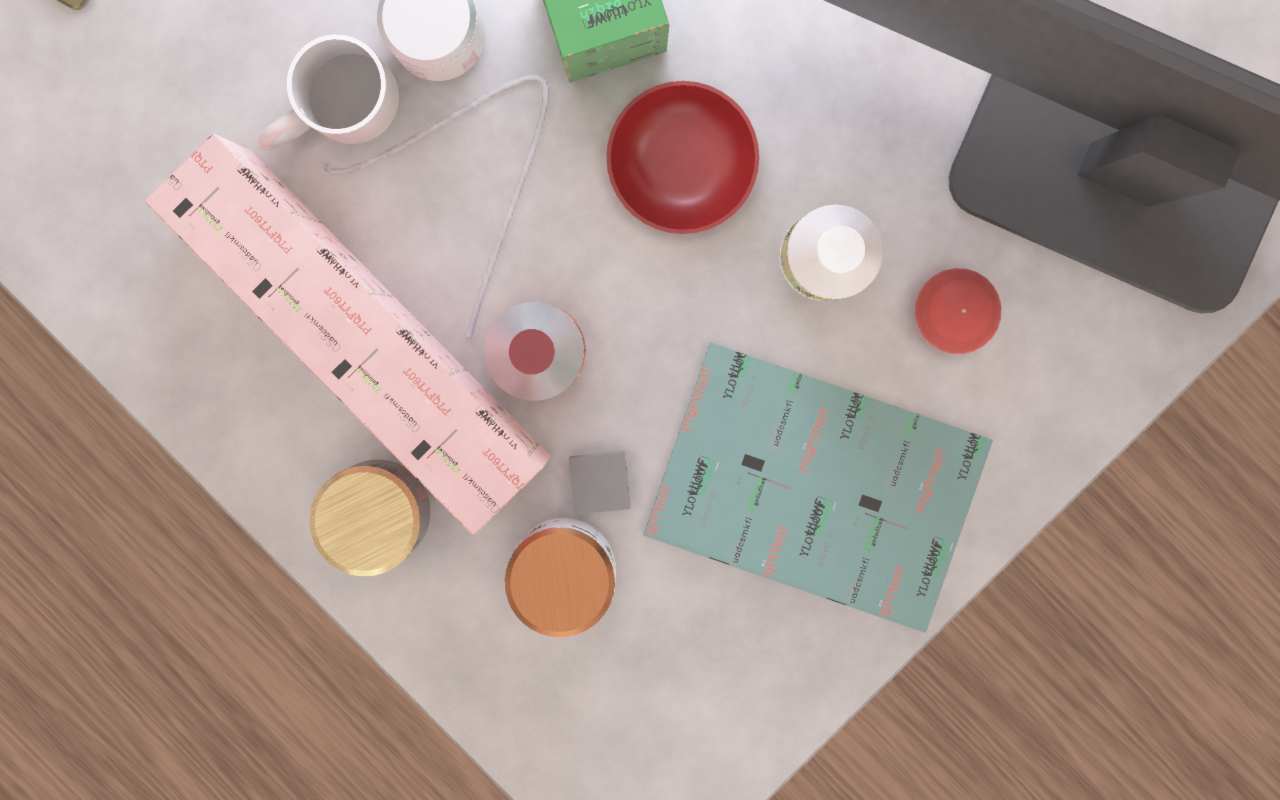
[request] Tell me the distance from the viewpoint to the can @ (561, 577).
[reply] 1.98 m
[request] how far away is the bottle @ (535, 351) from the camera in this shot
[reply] 1.94 m
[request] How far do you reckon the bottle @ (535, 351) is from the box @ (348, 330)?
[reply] 0.13 m
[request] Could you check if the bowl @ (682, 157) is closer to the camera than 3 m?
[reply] Yep
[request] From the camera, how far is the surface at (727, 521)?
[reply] 2.08 m
